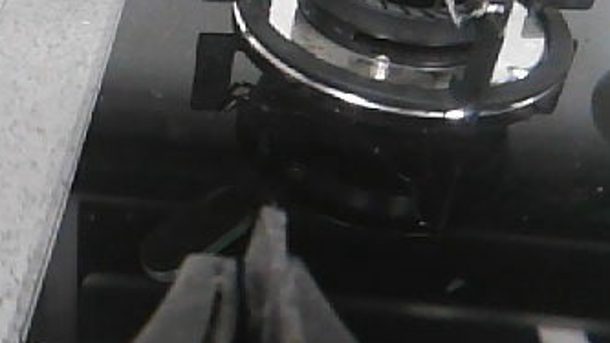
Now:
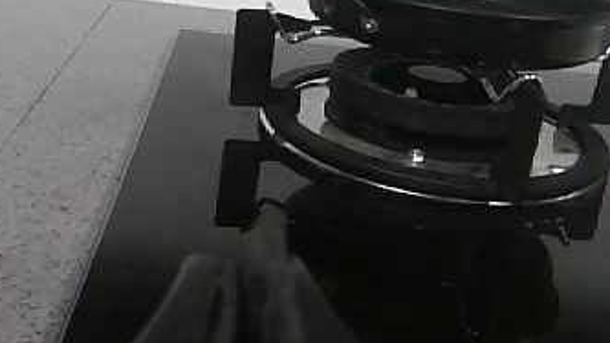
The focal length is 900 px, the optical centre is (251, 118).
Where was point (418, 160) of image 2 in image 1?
[383, 67]
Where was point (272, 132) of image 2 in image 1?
[244, 30]
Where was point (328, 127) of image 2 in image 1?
[300, 24]
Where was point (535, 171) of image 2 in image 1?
[496, 76]
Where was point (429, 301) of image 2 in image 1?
[376, 235]
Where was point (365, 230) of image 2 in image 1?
[325, 150]
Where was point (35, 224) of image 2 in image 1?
[13, 150]
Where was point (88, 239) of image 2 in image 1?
[63, 167]
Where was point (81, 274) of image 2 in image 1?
[56, 210]
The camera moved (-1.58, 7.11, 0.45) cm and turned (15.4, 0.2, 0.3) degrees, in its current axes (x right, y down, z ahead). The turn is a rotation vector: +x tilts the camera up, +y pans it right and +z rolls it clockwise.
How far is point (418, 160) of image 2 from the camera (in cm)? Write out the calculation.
Same point in image 1: (383, 67)
Lens distortion: small
Corrected for the turn = (383, 67) rotated by (-15.4, -0.2, -0.3) degrees = (383, 311)
Shift in y = 311 - 160 = 151 px
Pixels from centre = 311 - 118 = 193 px
Depth = (focal length * move down - pixels from centre * move ahead) / shift = (900 * 7.11 - 193 * 0.45) / 151 = (6399 - 86.85) / 151 = 6312.15 / 151 = 41.8 cm
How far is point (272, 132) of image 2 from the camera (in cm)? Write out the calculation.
Same point in image 1: (244, 30)
Lens distortion: small
Corrected for the turn = (244, 30) rotated by (-15.4, -0.2, -0.3) degrees = (241, 274)
Shift in y = 274 - 132 = 142 px
Pixels from centre = 274 - 118 = 156 px
Depth = (focal length * move down - pixels from centre * move ahead) / shift = (900 * 7.11 - 156 * 0.45) / 142 = (6399 - 70.2) / 142 = 6328.8 / 142 = 44.6 cm
